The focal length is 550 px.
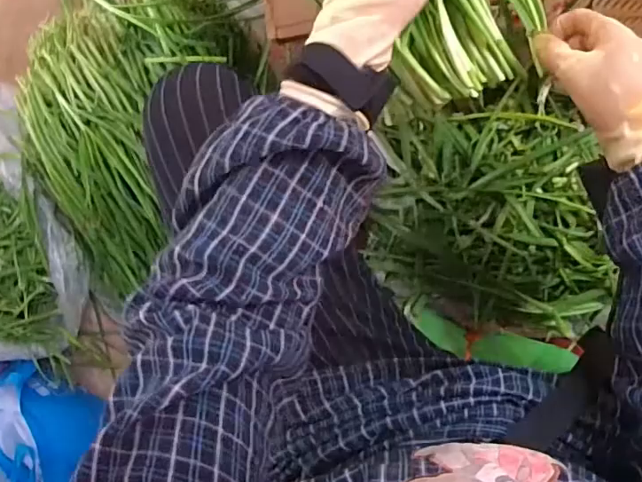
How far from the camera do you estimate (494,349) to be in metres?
0.58

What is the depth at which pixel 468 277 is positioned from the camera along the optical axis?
603 millimetres

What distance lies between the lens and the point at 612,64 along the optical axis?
1.075ft

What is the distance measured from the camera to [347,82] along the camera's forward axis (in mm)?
324

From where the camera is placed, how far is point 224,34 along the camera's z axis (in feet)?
2.48

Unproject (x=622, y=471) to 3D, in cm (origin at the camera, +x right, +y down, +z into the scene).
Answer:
(21.6, 19.3, 35.3)

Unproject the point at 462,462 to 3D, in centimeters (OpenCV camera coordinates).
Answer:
(6.9, 12.3, 27.4)

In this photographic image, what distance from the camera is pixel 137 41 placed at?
74.6 centimetres

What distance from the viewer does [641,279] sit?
329 mm

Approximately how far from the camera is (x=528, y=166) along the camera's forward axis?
556 millimetres

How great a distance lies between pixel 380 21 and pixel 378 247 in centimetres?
41.7

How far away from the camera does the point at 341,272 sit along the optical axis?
1.448ft

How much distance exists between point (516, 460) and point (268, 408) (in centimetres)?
14.4

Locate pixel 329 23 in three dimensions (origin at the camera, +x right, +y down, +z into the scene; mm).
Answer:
(1, -141, 339)
